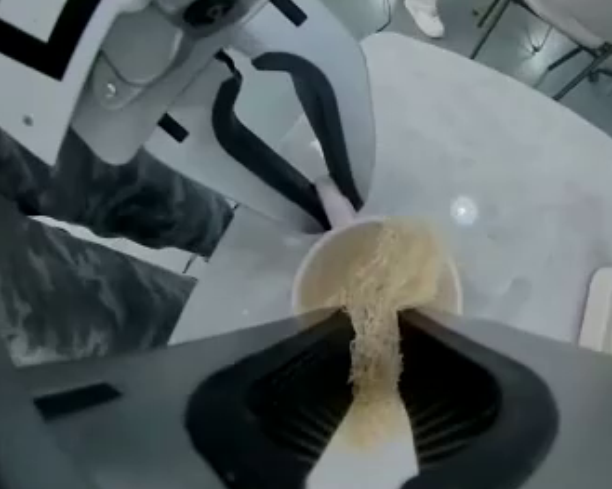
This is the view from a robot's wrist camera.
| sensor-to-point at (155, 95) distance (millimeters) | 94 |
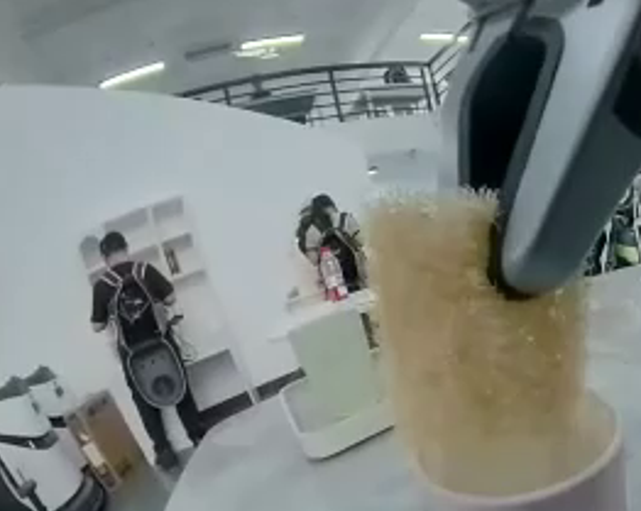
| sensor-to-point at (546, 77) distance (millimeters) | 99 |
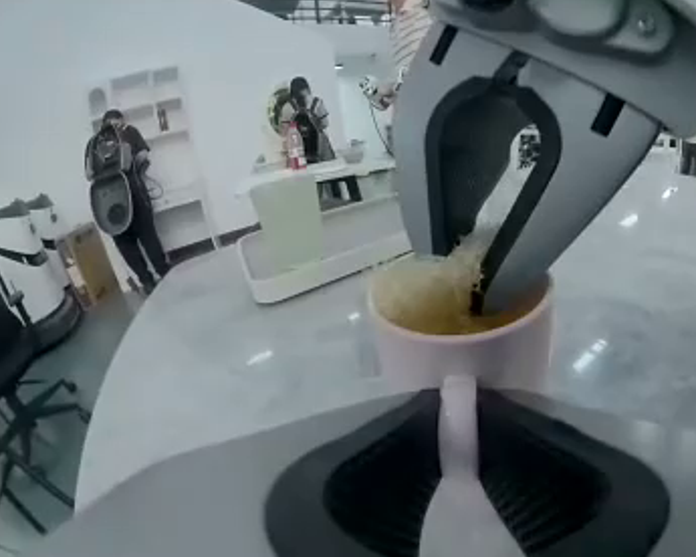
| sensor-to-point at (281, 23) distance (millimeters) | 2734 |
